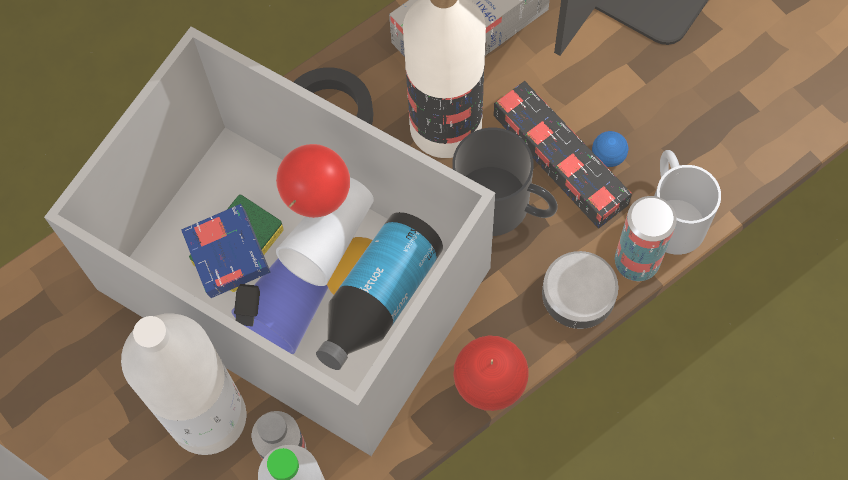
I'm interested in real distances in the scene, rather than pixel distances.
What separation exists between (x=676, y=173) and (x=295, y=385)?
0.494m

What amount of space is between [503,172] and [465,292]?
183 millimetres

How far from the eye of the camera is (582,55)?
5.542 feet

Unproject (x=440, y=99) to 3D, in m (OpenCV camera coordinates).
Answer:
(0.018, -0.155, 1.501)

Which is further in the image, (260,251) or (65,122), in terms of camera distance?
(65,122)

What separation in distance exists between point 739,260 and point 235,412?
1074 mm

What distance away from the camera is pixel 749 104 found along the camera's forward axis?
5.443ft

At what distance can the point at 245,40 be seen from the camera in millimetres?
2417

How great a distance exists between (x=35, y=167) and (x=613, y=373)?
3.414ft

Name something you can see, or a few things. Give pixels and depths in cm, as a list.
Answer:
- ball (610, 148): 159.6 cm
- box (225, 251): 149.8 cm

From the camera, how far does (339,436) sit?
1515mm

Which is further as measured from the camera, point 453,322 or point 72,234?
point 453,322

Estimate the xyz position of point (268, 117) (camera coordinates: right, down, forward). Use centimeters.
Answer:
(-17.6, -13.9, 154.1)

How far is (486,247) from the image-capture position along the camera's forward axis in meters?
1.496

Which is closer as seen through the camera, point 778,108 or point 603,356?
point 778,108

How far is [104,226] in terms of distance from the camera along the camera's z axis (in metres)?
1.498

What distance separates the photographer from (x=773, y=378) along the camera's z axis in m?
2.168

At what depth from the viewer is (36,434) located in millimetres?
1526
